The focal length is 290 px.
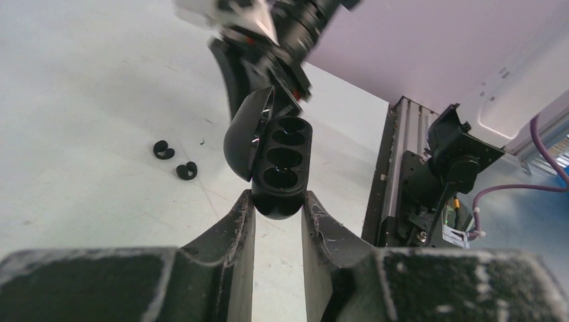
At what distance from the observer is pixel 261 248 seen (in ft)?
1.074

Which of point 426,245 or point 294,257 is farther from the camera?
point 426,245

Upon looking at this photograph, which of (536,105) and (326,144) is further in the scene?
(326,144)

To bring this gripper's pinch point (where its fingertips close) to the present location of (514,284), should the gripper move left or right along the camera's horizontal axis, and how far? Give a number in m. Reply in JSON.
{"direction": "right", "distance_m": 0.028}

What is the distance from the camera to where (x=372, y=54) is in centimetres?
65.4

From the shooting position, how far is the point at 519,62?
298mm

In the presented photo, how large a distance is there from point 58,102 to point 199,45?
0.911 ft

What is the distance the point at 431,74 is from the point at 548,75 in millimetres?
377

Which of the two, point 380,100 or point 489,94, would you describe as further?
point 380,100

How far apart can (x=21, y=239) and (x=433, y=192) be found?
0.479 m

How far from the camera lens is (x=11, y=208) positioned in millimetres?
276

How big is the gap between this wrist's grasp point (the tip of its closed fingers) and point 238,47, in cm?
15.7

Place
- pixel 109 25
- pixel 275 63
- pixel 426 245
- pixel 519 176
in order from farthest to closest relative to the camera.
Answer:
pixel 519 176
pixel 109 25
pixel 426 245
pixel 275 63

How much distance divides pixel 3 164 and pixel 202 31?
1.432 ft

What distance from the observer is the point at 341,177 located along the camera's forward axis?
1.460 ft

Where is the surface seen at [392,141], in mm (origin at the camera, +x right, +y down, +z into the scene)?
(212, -40, 580)

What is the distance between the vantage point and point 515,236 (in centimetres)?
47.2

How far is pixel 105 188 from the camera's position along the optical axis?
31.8 centimetres

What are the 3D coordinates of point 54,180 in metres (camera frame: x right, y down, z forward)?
(-0.250, 0.020, 0.306)

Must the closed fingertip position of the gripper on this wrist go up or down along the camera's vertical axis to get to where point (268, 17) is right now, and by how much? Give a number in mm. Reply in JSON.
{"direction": "up", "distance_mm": 133}

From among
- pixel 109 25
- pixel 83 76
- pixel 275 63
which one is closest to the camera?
pixel 275 63

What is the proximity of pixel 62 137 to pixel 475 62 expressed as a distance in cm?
73.0

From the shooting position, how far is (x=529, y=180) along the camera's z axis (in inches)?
23.85

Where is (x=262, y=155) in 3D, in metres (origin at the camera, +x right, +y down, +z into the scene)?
(-0.011, -0.002, 0.125)

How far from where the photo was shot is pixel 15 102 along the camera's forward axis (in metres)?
0.356

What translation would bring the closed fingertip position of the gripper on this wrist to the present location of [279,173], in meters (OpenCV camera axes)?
(-0.001, -0.013, -0.026)

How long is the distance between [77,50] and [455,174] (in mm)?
583
